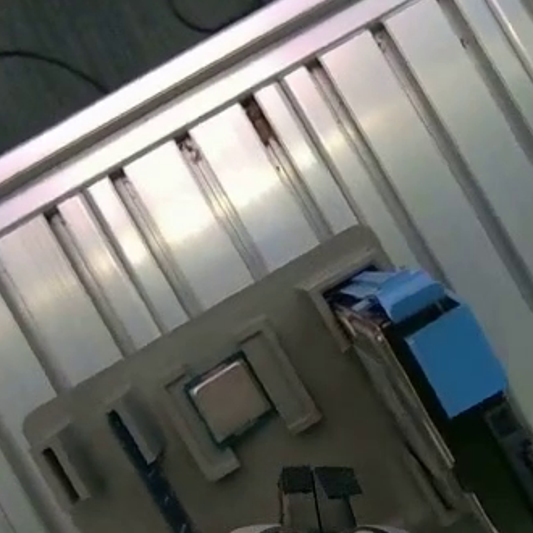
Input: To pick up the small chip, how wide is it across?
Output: 1.2 inches
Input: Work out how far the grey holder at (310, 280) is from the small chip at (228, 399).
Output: 2.8 inches
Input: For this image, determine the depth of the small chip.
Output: 12.5 inches
